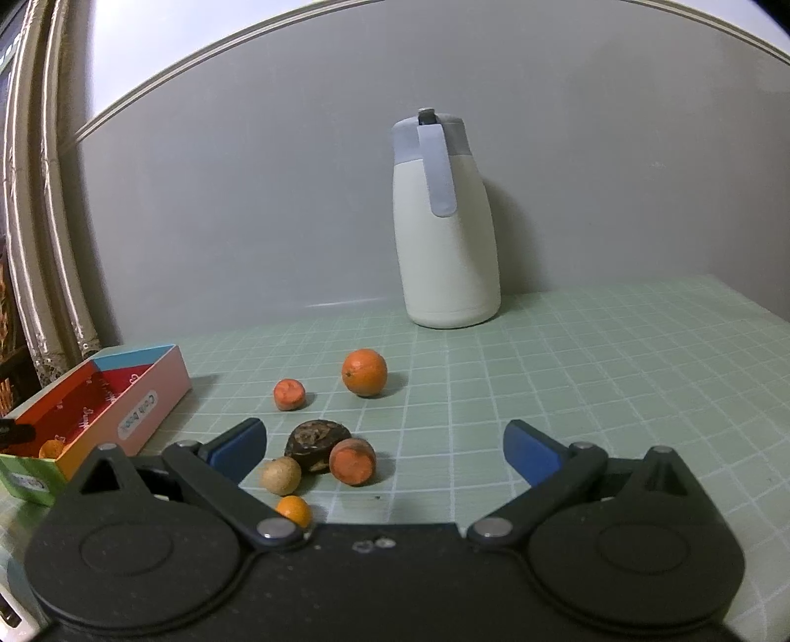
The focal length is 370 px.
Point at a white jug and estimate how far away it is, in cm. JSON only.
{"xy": [445, 244], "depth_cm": 41.4}
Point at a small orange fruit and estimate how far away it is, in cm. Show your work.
Pixel: (363, 371)
Edge pixels: (364, 348), (364, 396)
Apparent size = 396 − 348 = 48 px
Real size ≈ 4.3 cm
Depth = focal length × real size ÷ apparent size = 370 × 4.3 ÷ 48 = 33.1 cm
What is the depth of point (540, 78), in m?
0.426
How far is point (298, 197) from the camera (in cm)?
55.8
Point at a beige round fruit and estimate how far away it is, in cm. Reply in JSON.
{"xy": [281, 475], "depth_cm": 21.7}
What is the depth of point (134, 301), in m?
0.688
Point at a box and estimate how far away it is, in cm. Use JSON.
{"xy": [124, 395], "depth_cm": 28.0}
